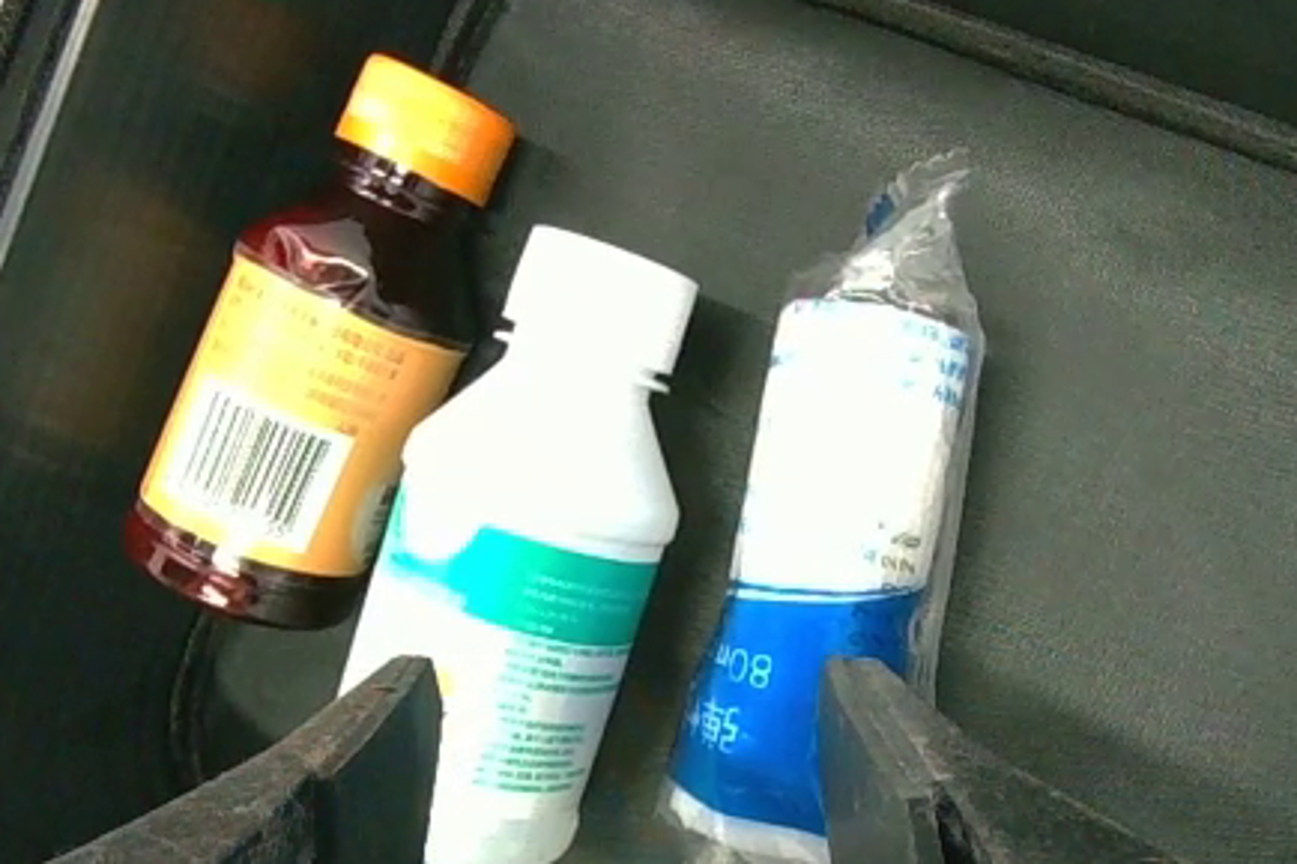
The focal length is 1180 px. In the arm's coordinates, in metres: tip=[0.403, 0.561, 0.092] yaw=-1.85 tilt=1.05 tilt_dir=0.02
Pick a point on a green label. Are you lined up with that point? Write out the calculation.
Green label: at (536, 566)
Where the gripper would land if lowered vertically: (716, 673)
Gap right in the picture ≈ -0.023 m
Gap up in the picture ≈ 0.016 m
Picture right, in the arm's axes = (cos(yaw), sin(yaw)) = (cos(-1.85), sin(-1.85)) = (-0.276, -0.961)
Picture up, in the arm's axes = (-sin(yaw), cos(yaw)) = (0.961, -0.276)
Move = gap right × picture right + gap up × picture up = -0.023 × (-0.276, -0.961) + 0.016 × (0.961, -0.276) = (0.022, 0.018) m
New position = tip + move = (0.403, 0.561) + (0.022, 0.018) = (0.425, 0.579) m
Length of the move = √(0.022² + 0.018²) = 0.028 m
Lined up (within 0.02 m)? 0.028 ≥ 0.02, so no
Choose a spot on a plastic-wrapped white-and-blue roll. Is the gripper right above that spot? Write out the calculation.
Plastic-wrapped white-and-blue roll: at (832, 527)
Where the gripper would land if lowered vertically: (716, 673)
Gap right in the picture ≈ 0.018 m
Gap up in the picture ≈ 0.021 m
Picture right, in the arm's axes = (cos(yaw), sin(yaw)) = (cos(-1.85), sin(-1.85)) = (-0.276, -0.961)
Picture up, in the arm's axes = (-sin(yaw), cos(yaw)) = (0.961, -0.276)
Move = gap right × picture right + gap up × picture up = 0.018 × (-0.276, -0.961) + 0.021 × (0.961, -0.276) = (0.015, -0.023) m
New position = tip + move = (0.403, 0.561) + (0.015, -0.023) = (0.418, 0.538) m
Length of the move = √(0.015² + (-0.023)²) = 0.027 m
Lined up (within 0.02 m)? 0.027 ≥ 0.02, so no
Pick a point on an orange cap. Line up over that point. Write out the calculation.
Orange cap: at (428, 127)
Where the gripper would land if lowered vertically: (716, 673)
Gap right in the picture ≈ -0.049 m
Gap up in the picture ≈ 0.091 m
Picture right, in the arm's axes = (cos(yaw), sin(yaw)) = (cos(-1.85), sin(-1.85)) = (-0.276, -0.961)
Picture up, in the arm's axes = (-sin(yaw), cos(yaw)) = (0.961, -0.276)
Move = gap right × picture right + gap up × picture up = -0.049 × (-0.276, -0.961) + 0.091 × (0.961, -0.276) = (0.101, 0.022) m
New position = tip + move = (0.403, 0.561) + (0.101, 0.022) = (0.504, 0.583) m
Length of the move = √(0.101² + 0.022²) = 0.103 m
Lined up already (within 0.02 m)? 0.103 ≥ 0.02, so no
